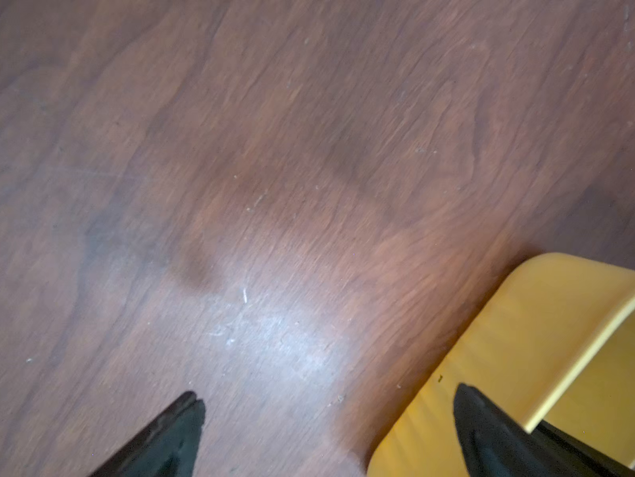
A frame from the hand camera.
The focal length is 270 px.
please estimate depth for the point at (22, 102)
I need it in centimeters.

about 9.6cm

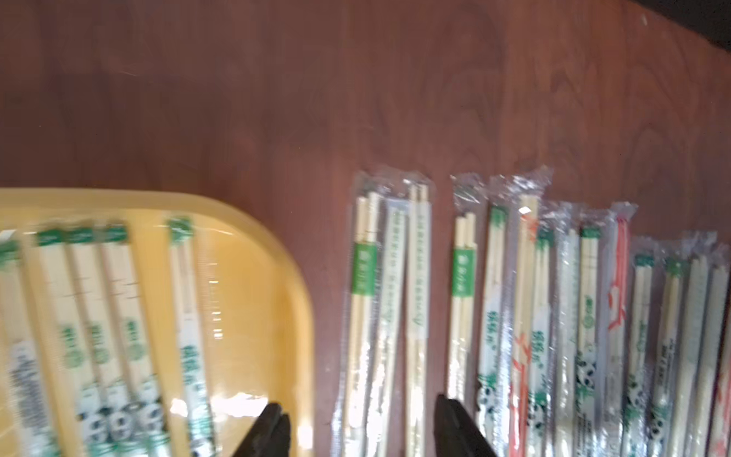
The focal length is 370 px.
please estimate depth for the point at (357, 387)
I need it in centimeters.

about 21.7cm

